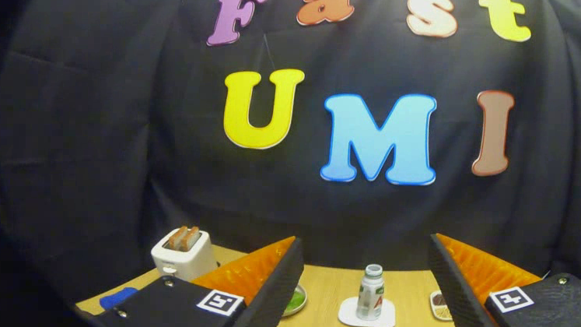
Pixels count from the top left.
Compute the norm of the vector from pixel column 190, row 33 to the white coaster near column 349, row 316.
Answer: 56.4 in
Is it the case that pixel column 190, row 33 lies farther from the camera than the white toaster near column 183, row 258?
Answer: yes
depth from camera for pixel column 255, row 30
Answer: 36.0 in
